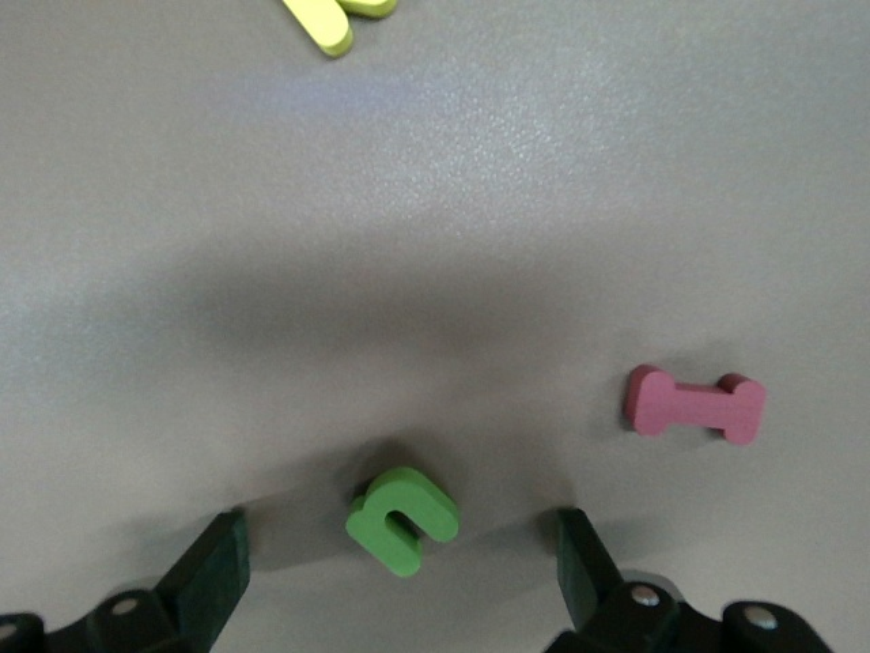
> Looking at this frame, how far are the fingertips from the small green letter?
a. 1.2 cm
b. 3.5 cm
c. 2.0 cm
d. 6.0 cm
b
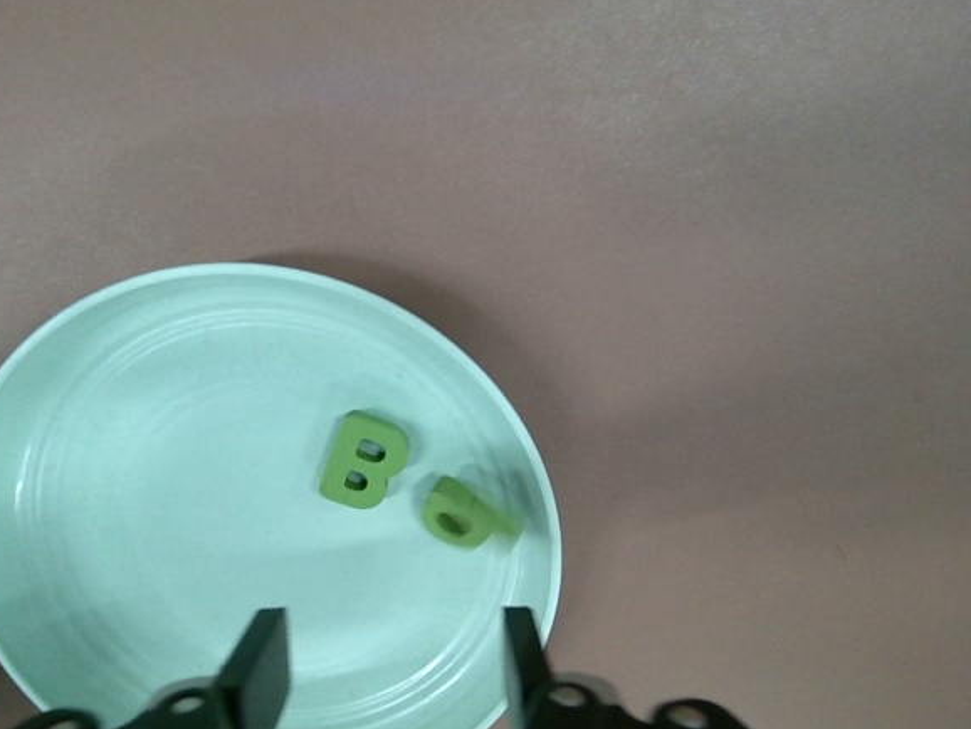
> Looking at this frame, how far are the fingertips from the small green letter seen at x=372, y=447?
a. 3.8 cm
b. 7.0 cm
c. 12.9 cm
d. 23.8 cm
b
